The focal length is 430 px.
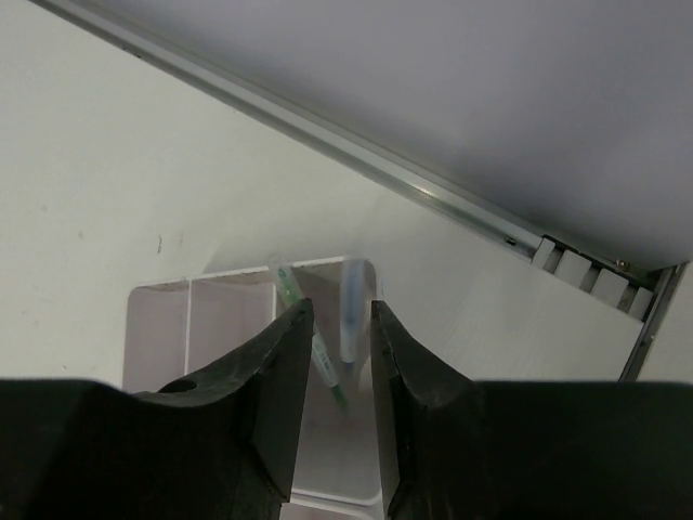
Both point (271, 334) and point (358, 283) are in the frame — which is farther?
point (358, 283)

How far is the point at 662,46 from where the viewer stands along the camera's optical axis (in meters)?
0.17

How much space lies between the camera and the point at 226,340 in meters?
0.24

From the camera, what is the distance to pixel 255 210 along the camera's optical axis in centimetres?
32.0

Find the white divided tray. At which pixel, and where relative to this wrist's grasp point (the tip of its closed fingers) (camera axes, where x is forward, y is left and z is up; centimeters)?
[157,326], offset (11.4, 11.8, -2.4)

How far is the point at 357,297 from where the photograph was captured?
0.17 m

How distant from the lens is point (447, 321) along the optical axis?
11.69 inches

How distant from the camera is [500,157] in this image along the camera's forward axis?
293mm

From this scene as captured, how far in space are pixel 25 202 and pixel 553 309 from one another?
0.41m

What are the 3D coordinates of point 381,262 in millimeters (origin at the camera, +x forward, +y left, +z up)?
(308, -19, -4)

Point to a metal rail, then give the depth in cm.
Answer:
(326, 142), 34.8 cm

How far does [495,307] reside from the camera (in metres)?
0.30

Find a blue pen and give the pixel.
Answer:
(354,314)

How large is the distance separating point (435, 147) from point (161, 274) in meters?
0.23

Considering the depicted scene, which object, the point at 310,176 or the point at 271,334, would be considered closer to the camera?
the point at 271,334

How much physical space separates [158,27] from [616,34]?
368 mm

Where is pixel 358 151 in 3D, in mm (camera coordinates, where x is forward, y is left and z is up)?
(346, -2, 86)

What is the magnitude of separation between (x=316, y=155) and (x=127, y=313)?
0.17m

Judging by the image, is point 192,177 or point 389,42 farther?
point 192,177

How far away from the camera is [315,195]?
1.050 feet

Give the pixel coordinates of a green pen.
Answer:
(287,284)
